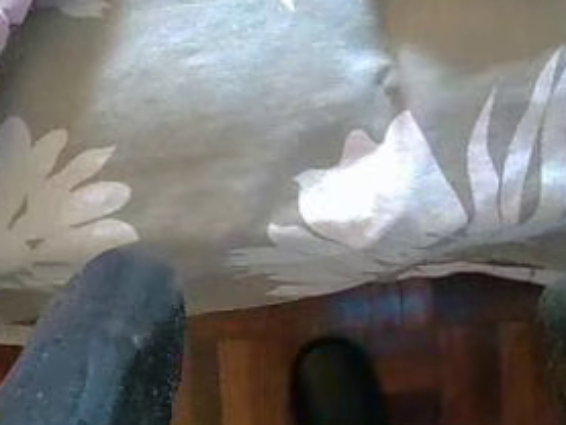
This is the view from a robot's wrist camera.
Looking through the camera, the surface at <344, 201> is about 9.1in away.
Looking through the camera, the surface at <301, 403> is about 26.1in away.
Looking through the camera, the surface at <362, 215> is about 9.3in away.
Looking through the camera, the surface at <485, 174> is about 9.1in away.
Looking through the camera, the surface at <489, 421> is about 26.6in away.
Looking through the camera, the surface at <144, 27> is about 8.3in away.
